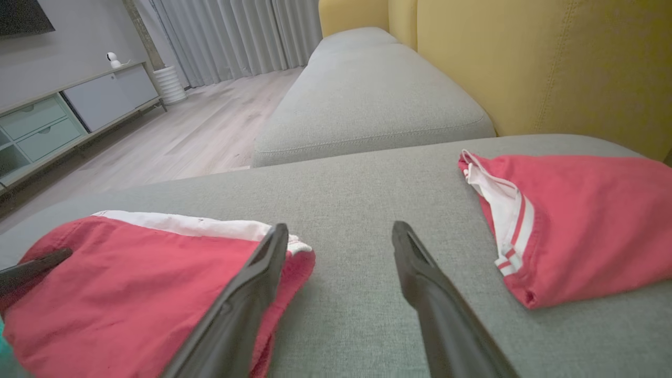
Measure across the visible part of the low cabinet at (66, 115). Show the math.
Physical size ≈ 37.2 cm
Edge pixels: (53, 91), (81, 143)
Size in pixels = √((81 − 53)² + (143 − 91)²) = 59 px
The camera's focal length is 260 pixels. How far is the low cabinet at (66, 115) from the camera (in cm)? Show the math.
Depth = focal length × physical size / size in pixels = 260 × 37.2 / 59 = 163.9 cm
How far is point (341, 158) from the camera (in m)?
0.409
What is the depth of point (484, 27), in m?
0.572
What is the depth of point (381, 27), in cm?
225.5
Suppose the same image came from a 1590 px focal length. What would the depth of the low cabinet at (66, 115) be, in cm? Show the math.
Depth = focal length × physical size / size in pixels = 1590 × 37.2 / 59 = 1002.5 cm
